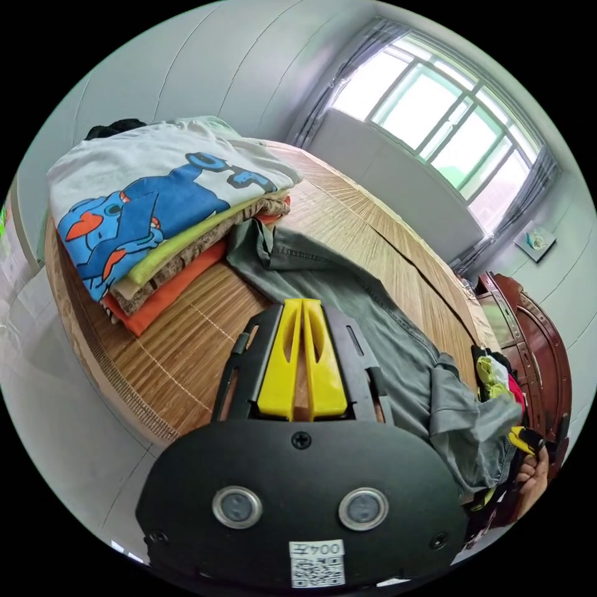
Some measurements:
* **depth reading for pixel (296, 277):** 11.4 in.
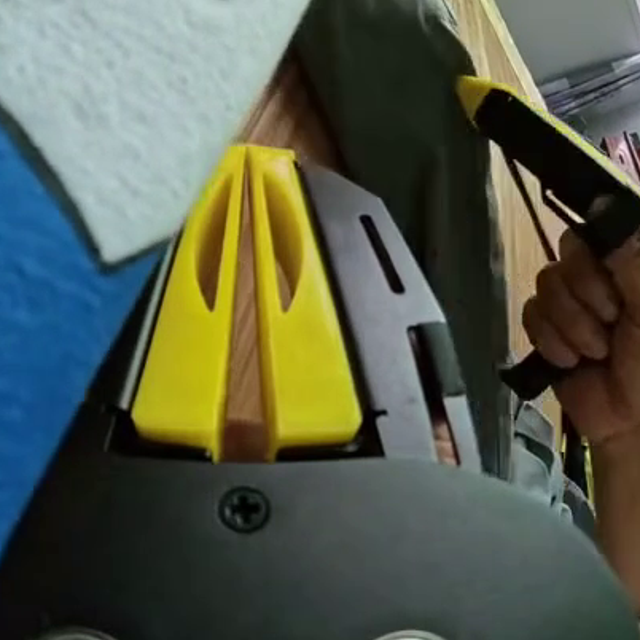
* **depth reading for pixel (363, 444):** 3.0 in.
